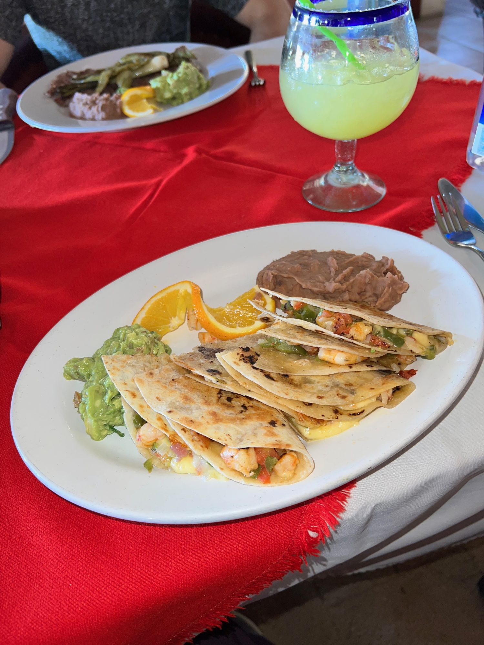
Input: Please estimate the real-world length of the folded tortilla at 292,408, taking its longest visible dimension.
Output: 13.8 cm
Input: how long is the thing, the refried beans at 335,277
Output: 10.4 cm
